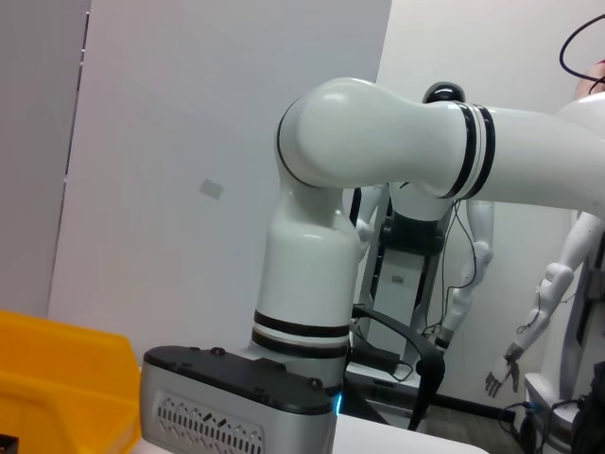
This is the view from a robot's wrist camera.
### is the yellow bin at [57, 379] more distant from the lens than the spot at [131, 103]
Yes or no?
no

### the spot at [221, 288] further from lens than the spot at [359, 337]
Yes or no?
no

### What is the direct line distance between the spot at [547, 373] and the spot at [221, 288], in centimetres?
Estimated: 223 cm.

### Need depth of the spot at [396, 323] from the camera. Report lengths in centimetres.
Around 153 cm.

### Work out how far the spot at [547, 373] is from the camera's viewpoint. Report lengths in centimetres.
Approximately 260 cm.

### Is the spot at [459, 225] set back farther from the camera than the spot at [457, 293]? Yes or no?
yes

